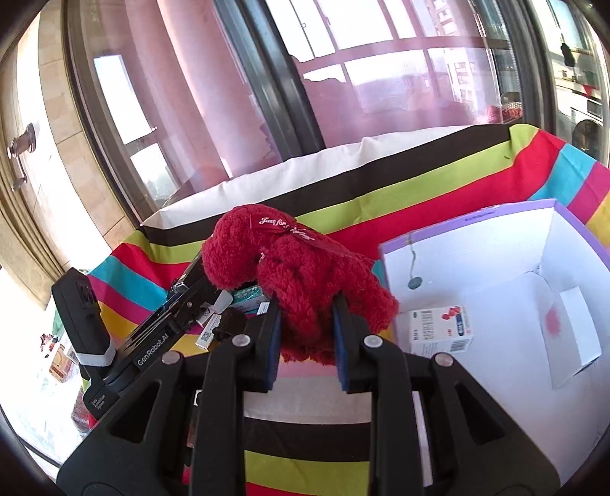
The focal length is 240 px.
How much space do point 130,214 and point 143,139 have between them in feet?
0.734

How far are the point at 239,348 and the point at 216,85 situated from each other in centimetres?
54.0

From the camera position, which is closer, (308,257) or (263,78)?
(308,257)

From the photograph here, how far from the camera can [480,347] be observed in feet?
0.606

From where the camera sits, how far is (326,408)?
0.201m

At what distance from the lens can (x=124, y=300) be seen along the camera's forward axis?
1.222 ft

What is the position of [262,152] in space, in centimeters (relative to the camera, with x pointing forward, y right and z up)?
(49.0, -10.2, 19.0)

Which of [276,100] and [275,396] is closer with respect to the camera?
[275,396]

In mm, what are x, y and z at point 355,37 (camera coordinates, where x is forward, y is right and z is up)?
(310, 86, 369)

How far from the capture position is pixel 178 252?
48.1 centimetres

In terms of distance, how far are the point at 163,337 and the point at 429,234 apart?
24.4 centimetres

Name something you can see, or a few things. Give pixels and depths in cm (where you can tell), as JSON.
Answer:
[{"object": "small white medicine carton", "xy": [442, 330], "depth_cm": 18.9}, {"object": "purple-rimmed cardboard box", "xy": [492, 244], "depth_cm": 20.5}, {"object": "large dark-framed window", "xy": [275, 115]}, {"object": "red plush toy", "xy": [301, 279], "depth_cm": 11.2}]

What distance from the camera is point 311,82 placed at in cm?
37.0

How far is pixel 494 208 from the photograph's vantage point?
188 mm

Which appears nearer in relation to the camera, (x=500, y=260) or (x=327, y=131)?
(x=500, y=260)

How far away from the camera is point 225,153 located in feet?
1.738

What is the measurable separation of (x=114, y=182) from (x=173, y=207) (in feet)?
0.826

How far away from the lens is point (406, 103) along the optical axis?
1.262 feet
